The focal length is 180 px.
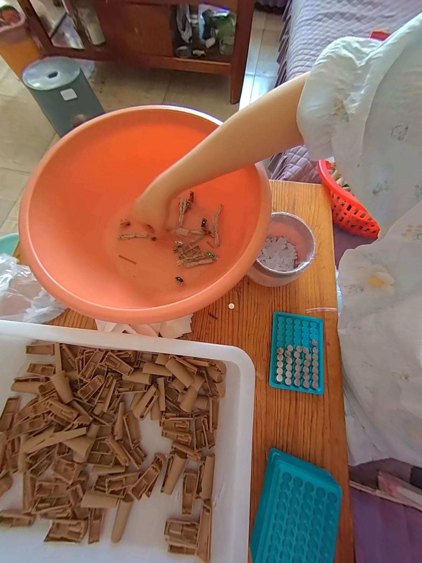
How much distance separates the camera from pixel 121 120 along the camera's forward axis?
0.306m

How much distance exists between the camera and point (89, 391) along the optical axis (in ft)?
0.969

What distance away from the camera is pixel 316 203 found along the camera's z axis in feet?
1.418

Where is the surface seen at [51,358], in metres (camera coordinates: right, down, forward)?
(-0.281, 0.136, 0.324)

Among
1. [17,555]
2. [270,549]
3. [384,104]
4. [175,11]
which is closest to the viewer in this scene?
[384,104]

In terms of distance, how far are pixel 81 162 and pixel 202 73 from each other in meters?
1.411

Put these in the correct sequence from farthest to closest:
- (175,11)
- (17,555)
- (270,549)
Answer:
(175,11) > (17,555) > (270,549)

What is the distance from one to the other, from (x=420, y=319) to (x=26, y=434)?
53.7cm

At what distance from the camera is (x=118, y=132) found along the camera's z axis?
1.032 ft

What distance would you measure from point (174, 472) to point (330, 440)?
261 millimetres

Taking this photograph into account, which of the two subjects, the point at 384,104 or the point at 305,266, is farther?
the point at 305,266

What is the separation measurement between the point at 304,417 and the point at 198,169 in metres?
0.439

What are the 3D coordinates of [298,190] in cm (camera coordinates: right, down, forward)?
(20.9, -21.6, 43.9)

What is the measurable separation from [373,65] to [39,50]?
1.872m

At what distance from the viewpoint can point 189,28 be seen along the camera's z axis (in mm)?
1106

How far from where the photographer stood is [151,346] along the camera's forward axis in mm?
233

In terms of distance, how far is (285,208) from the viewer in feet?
1.412

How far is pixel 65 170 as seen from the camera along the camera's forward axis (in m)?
0.300

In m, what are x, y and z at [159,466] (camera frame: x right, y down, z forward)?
(-0.078, 0.281, 0.280)

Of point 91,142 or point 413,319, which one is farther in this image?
point 91,142

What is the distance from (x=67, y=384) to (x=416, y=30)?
540 mm

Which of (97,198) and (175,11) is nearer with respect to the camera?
(97,198)

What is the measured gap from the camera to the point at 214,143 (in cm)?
23.8
